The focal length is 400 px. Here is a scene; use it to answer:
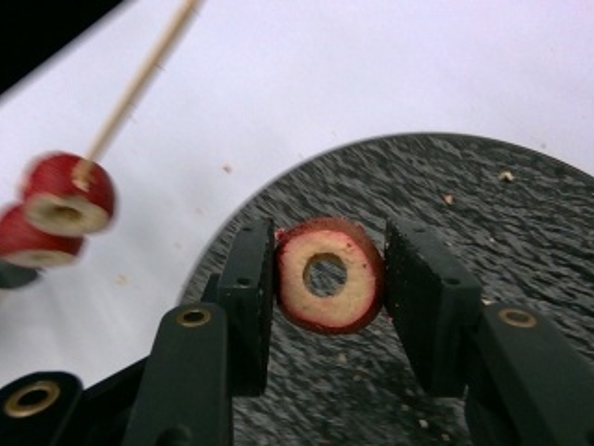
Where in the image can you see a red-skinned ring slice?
(329, 275)

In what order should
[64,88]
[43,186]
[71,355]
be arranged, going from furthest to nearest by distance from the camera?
1. [64,88]
2. [71,355]
3. [43,186]

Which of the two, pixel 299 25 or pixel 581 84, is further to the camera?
pixel 299 25

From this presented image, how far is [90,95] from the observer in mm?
344

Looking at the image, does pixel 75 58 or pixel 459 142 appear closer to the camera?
pixel 459 142

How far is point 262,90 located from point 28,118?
0.23 m

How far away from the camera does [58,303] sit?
24.9cm

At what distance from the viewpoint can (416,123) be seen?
22.4 cm

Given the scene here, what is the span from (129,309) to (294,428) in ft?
0.40

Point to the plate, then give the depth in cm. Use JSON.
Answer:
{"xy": [503, 279], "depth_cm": 16.2}

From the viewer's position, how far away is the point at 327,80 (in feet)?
0.85

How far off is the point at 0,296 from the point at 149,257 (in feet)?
0.38

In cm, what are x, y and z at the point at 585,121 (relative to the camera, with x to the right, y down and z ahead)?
(13.9, -4.9, 19.3)

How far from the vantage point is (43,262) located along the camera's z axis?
5.96 inches

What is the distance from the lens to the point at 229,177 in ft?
0.82

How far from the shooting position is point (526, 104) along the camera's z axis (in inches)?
8.14

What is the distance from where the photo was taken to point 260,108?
0.27m

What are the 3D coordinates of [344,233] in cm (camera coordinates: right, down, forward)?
(1.2, 0.3, 10.1)

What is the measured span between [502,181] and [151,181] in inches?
8.30
